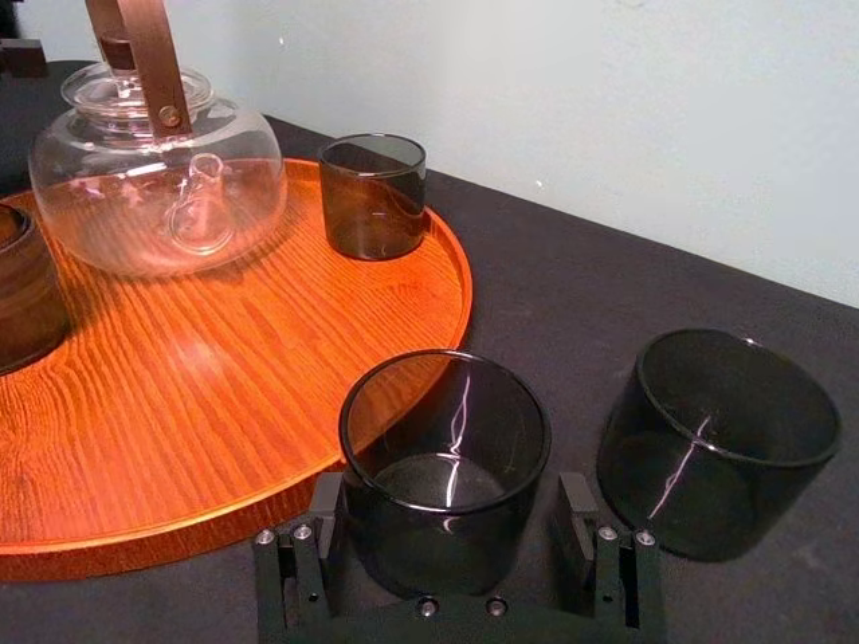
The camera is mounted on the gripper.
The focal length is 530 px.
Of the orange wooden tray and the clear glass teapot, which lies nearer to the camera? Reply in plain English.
Checking the orange wooden tray against the clear glass teapot, the one with less depth is the orange wooden tray.
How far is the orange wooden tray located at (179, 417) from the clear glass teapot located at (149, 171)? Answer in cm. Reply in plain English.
Between the orange wooden tray located at (179, 417) and the clear glass teapot located at (149, 171), the distance is 13.8 centimetres.
